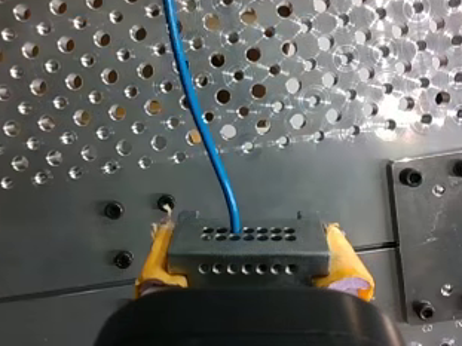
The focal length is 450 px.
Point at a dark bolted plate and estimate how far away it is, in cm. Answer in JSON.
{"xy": [440, 238], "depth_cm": 25.9}
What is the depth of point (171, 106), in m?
0.25
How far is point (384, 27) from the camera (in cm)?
24.3
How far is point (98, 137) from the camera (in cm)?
25.4
